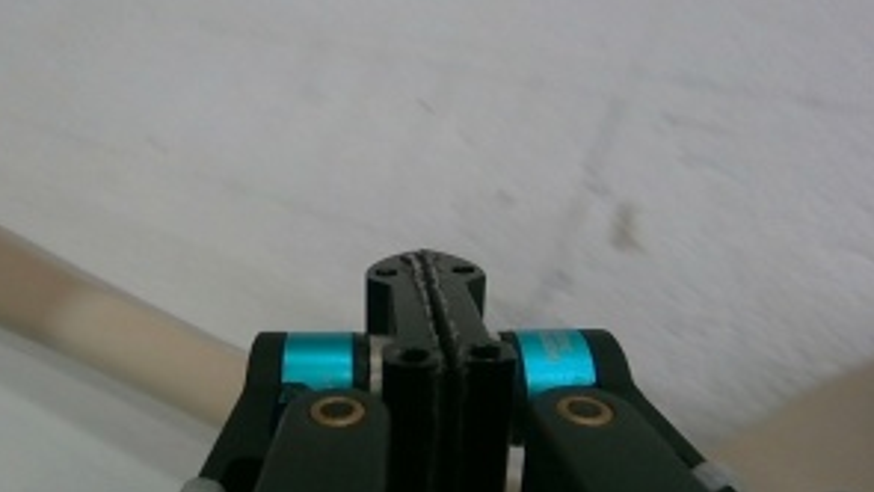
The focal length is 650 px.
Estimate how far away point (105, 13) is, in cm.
20.2
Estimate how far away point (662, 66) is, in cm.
14.0
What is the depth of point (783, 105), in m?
0.129
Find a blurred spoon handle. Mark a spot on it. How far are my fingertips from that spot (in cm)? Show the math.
Where the fingertips would meet: pixel (404, 320), depth: about 11.2 cm
Blurred spoon handle: pixel (4, 291), depth: about 15.6 cm
Forward = object depth - fingertip depth = 15.6 - 11.2 = 4.4 cm
Right of the fingertips: about -9.4 cm
Down from the fingertips: about -0.4 cm
Distance = sqrt(forward^2 + right^2 + down^2) = sqrt(4.4^2 + (-9.4)^2 + (-0.4)^2) = 10.4 cm
